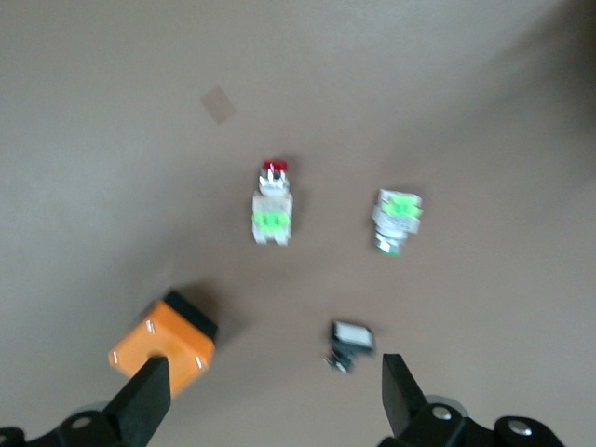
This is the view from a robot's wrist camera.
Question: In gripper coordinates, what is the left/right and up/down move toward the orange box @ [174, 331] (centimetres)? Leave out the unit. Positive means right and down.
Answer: (-11.7, 5.9)

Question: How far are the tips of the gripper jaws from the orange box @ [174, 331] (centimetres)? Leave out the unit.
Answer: 23.3

